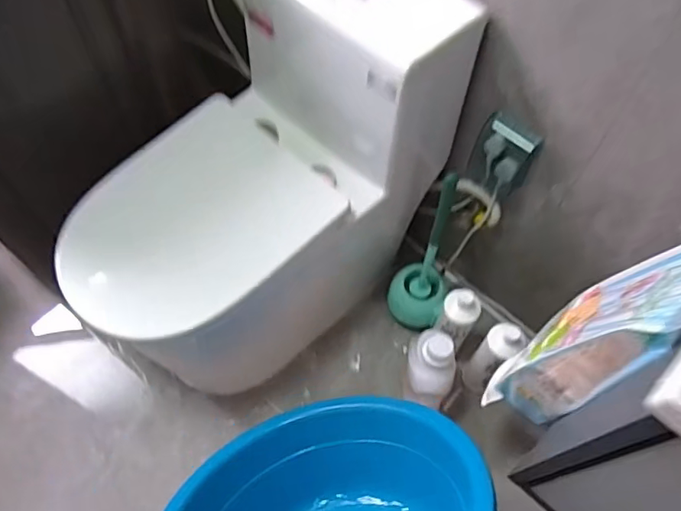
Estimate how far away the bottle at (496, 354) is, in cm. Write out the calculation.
Endpoints: (519, 327), (464, 383)
Actual size ≈ 16.3 cm
Size in pixels = √((519 − 464)² + (383 − 327)²) = 78 px
Focal length ≈ 540 px
Distance from the camera = focal length × actual size / size in pixels = 540 × 16.3 / 78 = 112.8 cm
